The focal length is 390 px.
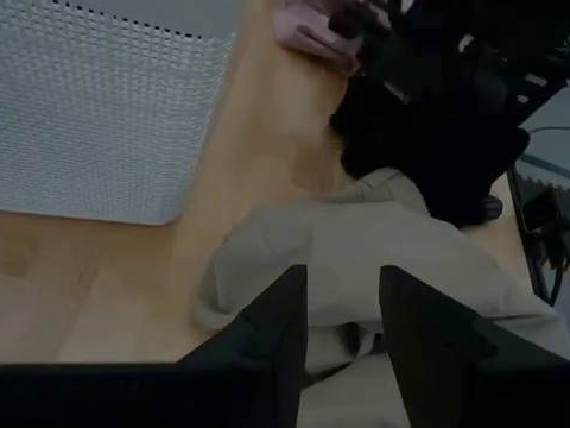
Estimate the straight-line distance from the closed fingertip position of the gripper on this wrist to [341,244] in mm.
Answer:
114

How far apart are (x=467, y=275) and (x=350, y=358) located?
8.9 centimetres

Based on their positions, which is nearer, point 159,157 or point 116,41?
point 116,41

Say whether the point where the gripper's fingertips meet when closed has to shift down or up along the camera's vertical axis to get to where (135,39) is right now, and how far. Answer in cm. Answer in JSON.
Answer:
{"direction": "up", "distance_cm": 8.8}

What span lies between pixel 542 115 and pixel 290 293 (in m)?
2.960

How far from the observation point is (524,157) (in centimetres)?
212.2

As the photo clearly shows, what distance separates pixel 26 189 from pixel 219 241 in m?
0.137

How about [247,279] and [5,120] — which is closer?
[5,120]

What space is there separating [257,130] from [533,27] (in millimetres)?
255

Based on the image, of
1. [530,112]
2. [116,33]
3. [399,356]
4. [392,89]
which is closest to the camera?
[399,356]

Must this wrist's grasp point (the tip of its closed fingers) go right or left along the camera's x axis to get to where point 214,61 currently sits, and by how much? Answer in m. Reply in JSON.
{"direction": "left", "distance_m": 0.047}

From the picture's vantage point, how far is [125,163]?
0.735ft

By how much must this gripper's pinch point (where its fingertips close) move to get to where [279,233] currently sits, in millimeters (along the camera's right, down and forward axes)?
(-20, -8, 124)

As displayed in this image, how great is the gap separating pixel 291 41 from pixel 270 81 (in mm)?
80

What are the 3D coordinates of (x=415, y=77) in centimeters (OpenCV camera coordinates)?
(10.8, -11.3, 31.3)

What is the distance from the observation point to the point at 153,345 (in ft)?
0.892

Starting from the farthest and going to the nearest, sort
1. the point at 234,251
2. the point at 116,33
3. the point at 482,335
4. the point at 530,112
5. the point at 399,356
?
1. the point at 530,112
2. the point at 234,251
3. the point at 116,33
4. the point at 399,356
5. the point at 482,335

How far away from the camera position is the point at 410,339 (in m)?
0.080

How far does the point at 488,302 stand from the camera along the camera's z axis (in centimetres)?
21.2

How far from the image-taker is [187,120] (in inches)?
7.70

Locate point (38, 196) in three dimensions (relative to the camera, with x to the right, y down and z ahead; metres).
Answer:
(-0.155, -0.011, 0.252)

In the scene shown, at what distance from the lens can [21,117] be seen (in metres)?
0.190

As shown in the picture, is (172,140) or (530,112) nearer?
(172,140)

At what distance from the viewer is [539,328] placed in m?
0.208

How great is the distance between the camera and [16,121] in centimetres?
19.2

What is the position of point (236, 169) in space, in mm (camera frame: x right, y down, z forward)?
(-45, -42, 371)

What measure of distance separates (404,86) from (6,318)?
1.104 ft
